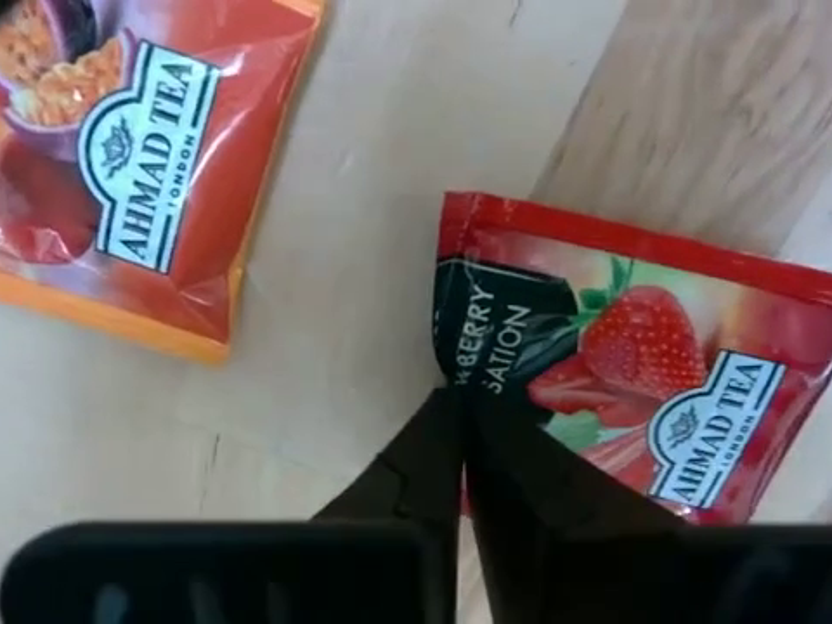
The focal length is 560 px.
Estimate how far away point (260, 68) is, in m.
0.079
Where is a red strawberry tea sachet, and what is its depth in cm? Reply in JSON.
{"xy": [659, 344], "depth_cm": 9.4}
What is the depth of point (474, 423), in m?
0.089
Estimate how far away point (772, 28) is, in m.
0.082
